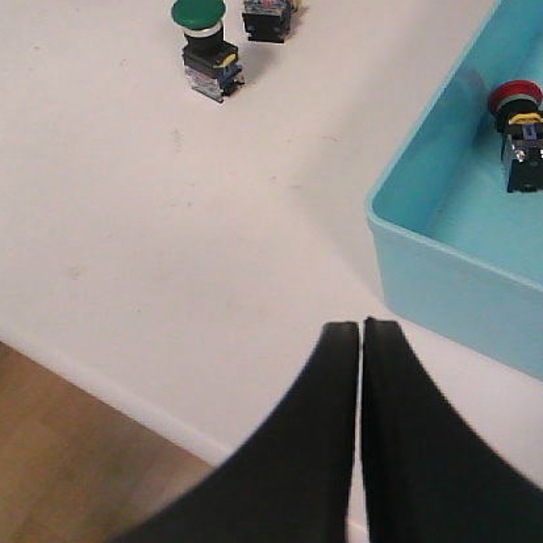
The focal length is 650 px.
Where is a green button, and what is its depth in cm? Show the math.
Location: (200, 9)
Edges: (174, 19), (222, 2)
Size in the image = sqrt((222 - 174)**2 + (19 - 2)**2) = 51 px
Physical size ~ 3.7 cm
Distance = focal length * physical size / size in the image = 650 * 3.7 / 51 = 47.2 cm
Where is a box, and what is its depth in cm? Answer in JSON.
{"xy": [481, 276], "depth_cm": 30.9}
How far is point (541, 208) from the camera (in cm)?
45.2
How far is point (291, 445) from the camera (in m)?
0.074
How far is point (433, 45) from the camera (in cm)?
56.4
